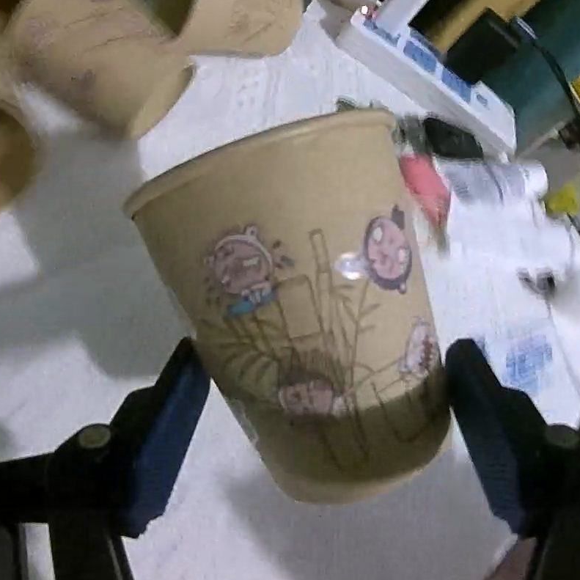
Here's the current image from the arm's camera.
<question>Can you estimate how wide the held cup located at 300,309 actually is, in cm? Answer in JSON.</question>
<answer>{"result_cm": 5.4}</answer>
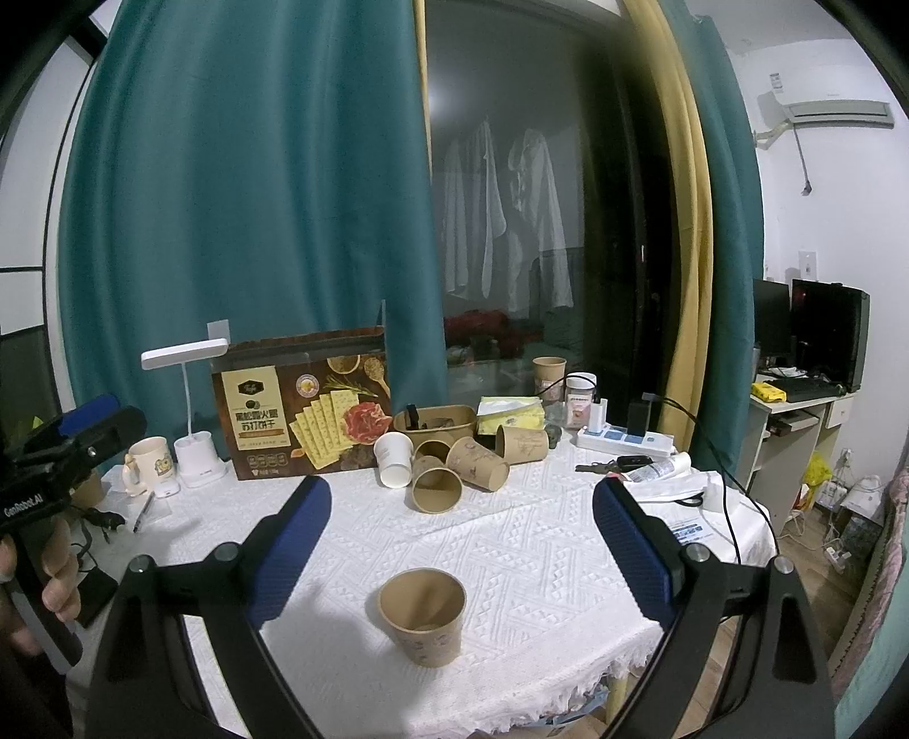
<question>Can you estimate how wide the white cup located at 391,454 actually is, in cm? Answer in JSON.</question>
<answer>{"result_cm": 6.2}</answer>
